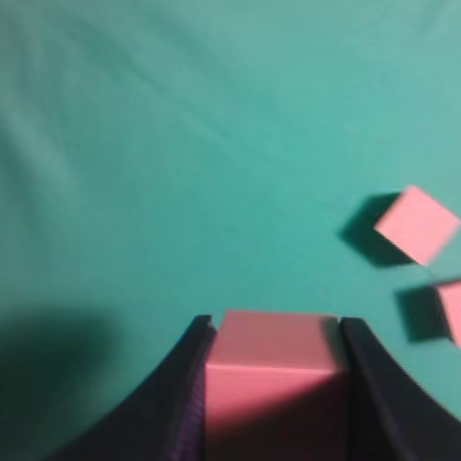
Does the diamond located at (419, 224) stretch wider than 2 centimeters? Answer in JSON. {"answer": true}
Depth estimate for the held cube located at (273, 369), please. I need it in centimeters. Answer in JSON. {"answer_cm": 9.2}
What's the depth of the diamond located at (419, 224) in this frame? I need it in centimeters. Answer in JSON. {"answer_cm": 23.7}
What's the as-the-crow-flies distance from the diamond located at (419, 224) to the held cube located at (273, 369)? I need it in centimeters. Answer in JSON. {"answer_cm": 16.3}
